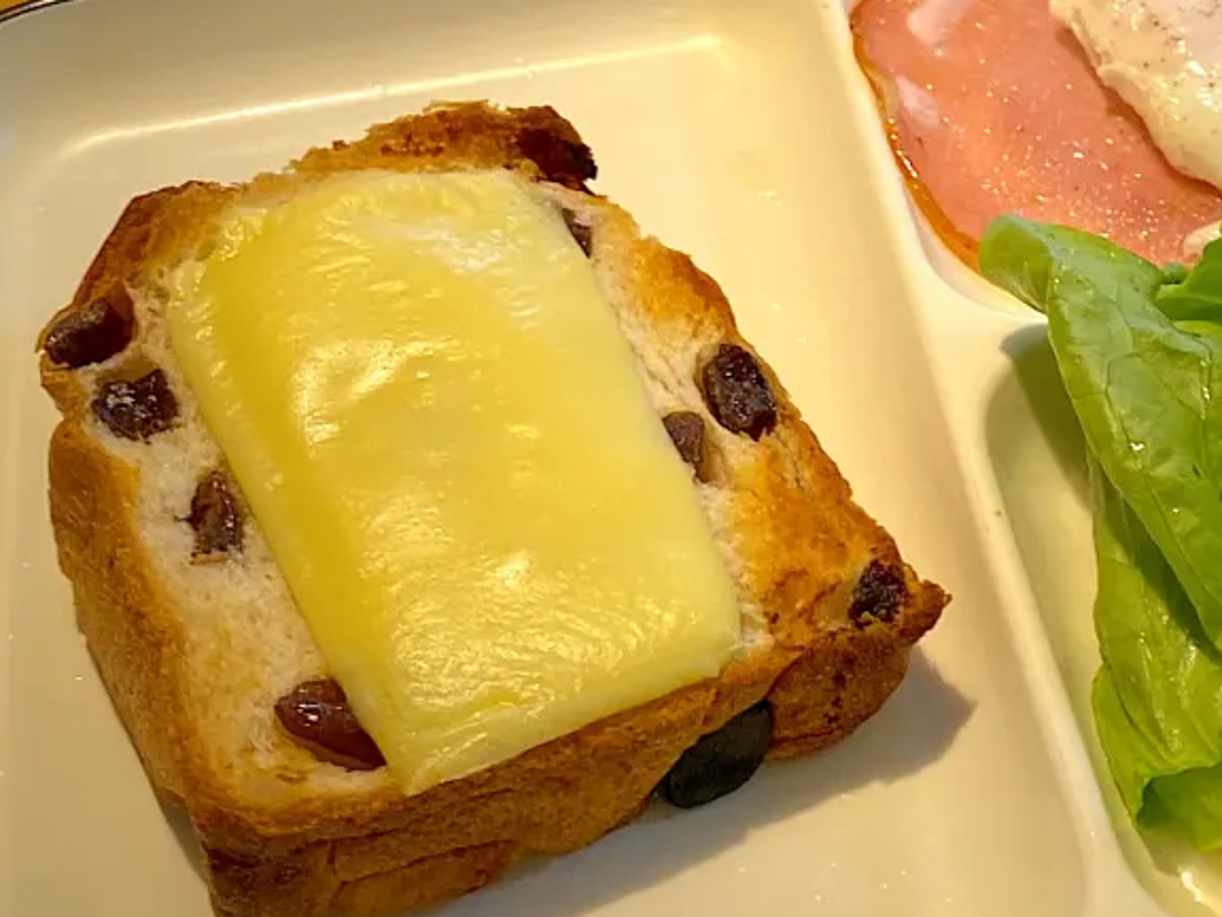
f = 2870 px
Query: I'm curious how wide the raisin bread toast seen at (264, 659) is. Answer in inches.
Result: Around 3.8 inches.
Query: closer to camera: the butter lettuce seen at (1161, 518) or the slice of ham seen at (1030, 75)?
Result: The butter lettuce.
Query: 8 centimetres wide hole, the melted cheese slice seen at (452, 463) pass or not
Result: Yes.
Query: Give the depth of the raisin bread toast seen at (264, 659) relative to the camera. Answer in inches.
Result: Around 13.4 inches.
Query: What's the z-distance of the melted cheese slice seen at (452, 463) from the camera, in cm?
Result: Around 34.0 centimetres.
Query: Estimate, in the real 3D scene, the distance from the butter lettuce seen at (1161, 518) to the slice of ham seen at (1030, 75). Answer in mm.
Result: Around 101 millimetres.
